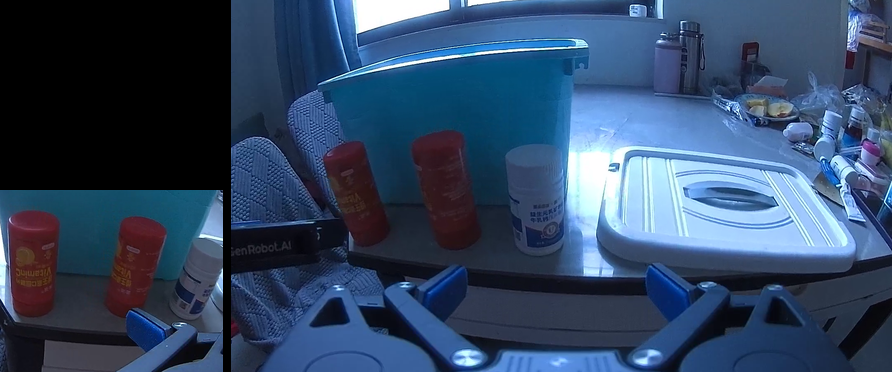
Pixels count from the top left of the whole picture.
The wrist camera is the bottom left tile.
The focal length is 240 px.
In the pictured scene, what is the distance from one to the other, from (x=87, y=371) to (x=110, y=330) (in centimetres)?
14.5

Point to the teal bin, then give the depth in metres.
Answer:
(101, 200), 0.268 metres

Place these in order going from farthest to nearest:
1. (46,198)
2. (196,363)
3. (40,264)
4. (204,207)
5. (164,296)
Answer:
(164,296), (204,207), (46,198), (40,264), (196,363)

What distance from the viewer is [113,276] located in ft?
0.917

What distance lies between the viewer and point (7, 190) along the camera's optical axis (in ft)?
0.807

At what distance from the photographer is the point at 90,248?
313mm

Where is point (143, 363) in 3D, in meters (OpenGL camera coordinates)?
(0.012, -0.027, -0.078)

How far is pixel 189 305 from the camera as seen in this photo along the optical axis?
30.0 cm

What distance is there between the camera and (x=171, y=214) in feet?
0.971

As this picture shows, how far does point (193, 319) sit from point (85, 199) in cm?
20.5

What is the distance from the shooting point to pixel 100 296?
1.047 feet

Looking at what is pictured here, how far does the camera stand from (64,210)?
0.271 meters

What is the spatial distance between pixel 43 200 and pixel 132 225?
0.104m

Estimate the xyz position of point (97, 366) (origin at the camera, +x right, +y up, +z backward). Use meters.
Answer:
(-0.017, -0.134, -0.375)

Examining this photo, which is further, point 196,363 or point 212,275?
point 212,275

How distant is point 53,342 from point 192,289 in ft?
0.658

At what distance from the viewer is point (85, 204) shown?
269mm

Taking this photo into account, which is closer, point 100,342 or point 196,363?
point 196,363
